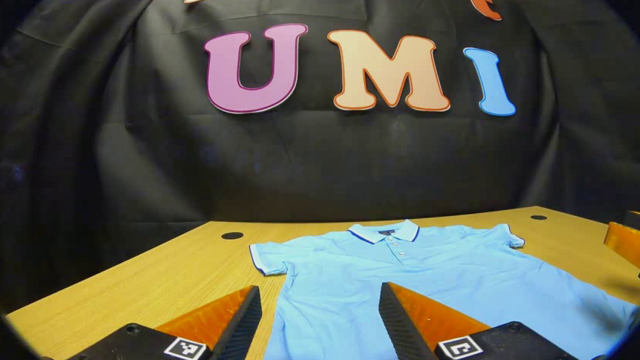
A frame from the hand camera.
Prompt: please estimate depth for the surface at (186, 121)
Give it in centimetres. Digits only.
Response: 61.8

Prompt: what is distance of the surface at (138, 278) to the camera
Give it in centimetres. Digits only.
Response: 28.5

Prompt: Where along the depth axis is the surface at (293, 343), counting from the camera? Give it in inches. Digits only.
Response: 7.0

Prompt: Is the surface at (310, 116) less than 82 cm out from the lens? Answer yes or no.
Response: Yes.

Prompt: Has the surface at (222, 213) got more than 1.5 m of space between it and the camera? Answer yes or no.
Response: No.

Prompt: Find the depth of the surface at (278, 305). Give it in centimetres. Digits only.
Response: 25.0

